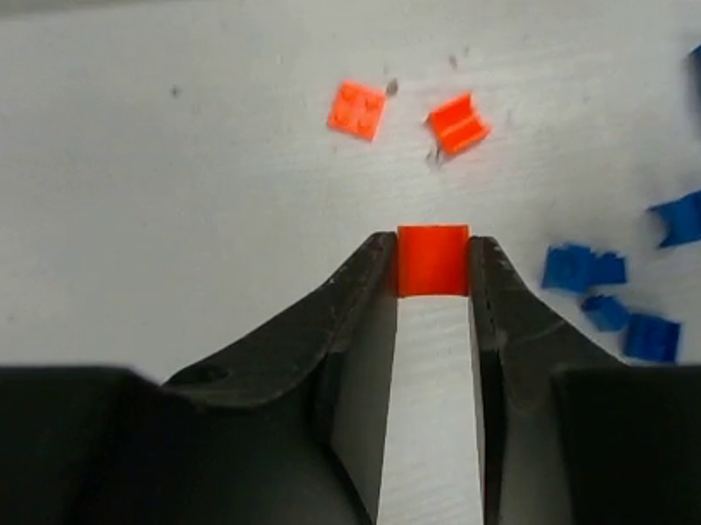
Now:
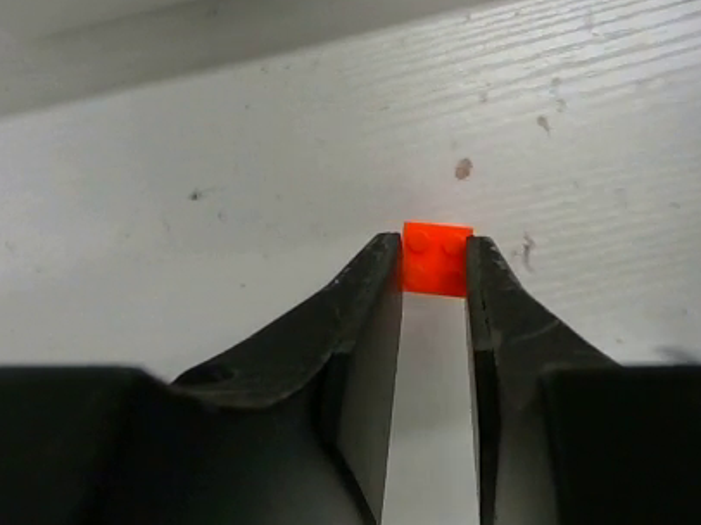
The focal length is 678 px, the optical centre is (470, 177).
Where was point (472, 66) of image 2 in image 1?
[402, 17]
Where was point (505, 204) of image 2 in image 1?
[424, 120]
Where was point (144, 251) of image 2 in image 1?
[124, 138]
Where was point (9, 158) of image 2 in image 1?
[6, 53]
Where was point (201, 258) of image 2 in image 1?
[175, 146]
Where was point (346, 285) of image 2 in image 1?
on the gripper
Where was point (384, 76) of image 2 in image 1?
[334, 18]
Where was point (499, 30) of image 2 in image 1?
out of view
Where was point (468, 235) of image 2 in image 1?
on the gripper
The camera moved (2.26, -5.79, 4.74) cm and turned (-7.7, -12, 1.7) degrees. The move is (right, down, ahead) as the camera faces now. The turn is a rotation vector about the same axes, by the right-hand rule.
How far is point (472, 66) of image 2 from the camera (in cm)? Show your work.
Match in image 1: (402, 17)
Lens distortion: small
With the camera's turn undone = (402, 17) rotated by (7.7, 12, -1.7) degrees = (539, -83)
Shift in y = -83 - 66 = -149 px
Pixels from centre = -83 - 177 = -260 px
Depth = (focal length × move down - pixels from centre × move ahead) / shift = (678 × (-5.79) - (-260) × 4.74) / (-149) = (-3925.62 - (-1232.4)) / (-149) = -2693.22 / (-149) = 18.1 cm
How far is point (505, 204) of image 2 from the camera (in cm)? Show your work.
Match in image 1: (424, 120)
Lens distortion: small
With the camera's turn undone = (424, 120) rotated by (7.7, 12, -1.7) degrees = (564, 25)
Shift in y = 25 - 204 = -179 px
Pixels from centre = 25 - 177 = -152 px
Depth = (focal length × move down - pixels from centre × move ahead) / shift = (678 × (-5.79) - (-152) × 4.74) / (-179) = (-3925.62 - (-720.48)) / (-179) = -3205.14 / (-179) = 17.9 cm
